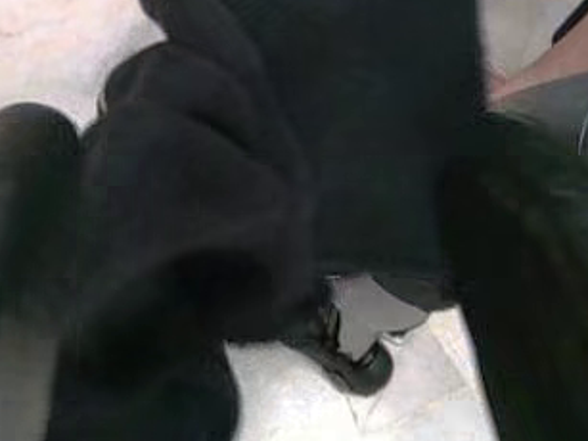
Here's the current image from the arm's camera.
Would you say pixel [83, 12] lies more than 60 cm from where the camera is?
Options: No | Yes
Answer: Yes
Of pixel [583, 242] and pixel [89, 2], is the latter farther from the camera?
Options: No | Yes
Answer: Yes
how much behind pixel [485, 363] is pixel [25, 98]
Options: 122.1 cm | 204.0 cm | 73.1 cm
Answer: 73.1 cm
Find out if pixel [355, 330] is farther than 54 cm from the camera
Options: Yes | No
Answer: Yes
Pixel [573, 185] is how far from the camera?
Options: 22.3 cm | 13.3 cm | 37.4 cm | 7.9 cm
Answer: 7.9 cm
If you measured straight from pixel [573, 185] to pixel [583, 242] with a ruler, what would you get?
Answer: 0.8 cm
